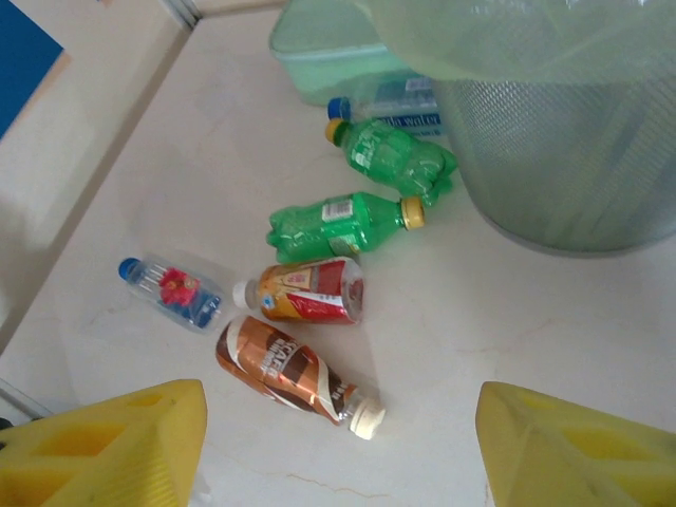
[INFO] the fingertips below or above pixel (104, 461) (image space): above
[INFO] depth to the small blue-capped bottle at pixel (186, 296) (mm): 452
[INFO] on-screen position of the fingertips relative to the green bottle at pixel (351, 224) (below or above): below
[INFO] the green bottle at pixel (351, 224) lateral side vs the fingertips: right
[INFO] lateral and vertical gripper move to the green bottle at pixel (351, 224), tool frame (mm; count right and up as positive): [10, -80]
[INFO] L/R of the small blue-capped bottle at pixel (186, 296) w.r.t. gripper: left
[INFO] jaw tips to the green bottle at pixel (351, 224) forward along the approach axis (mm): 295
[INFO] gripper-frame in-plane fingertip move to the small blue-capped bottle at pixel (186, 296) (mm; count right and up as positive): [-168, -173]
